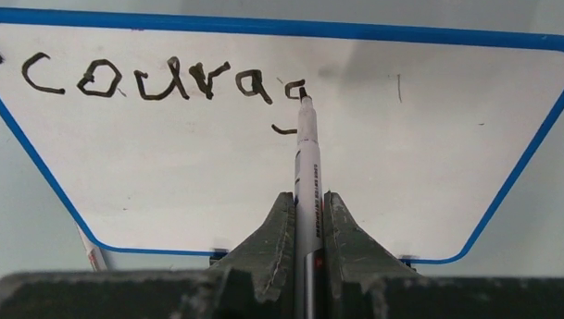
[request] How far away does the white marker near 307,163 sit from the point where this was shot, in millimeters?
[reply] Roughly 147 millimeters.
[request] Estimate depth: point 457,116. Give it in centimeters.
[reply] Point 457,116 sits about 20.8 centimeters away.
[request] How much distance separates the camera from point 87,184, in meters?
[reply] 0.278 meters or so.
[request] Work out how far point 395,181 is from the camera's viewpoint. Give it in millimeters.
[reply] Depth: 252 millimeters.
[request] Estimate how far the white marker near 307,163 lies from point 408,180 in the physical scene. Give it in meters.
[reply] 0.126 meters
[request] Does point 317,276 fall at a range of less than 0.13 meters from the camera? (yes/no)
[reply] Yes.
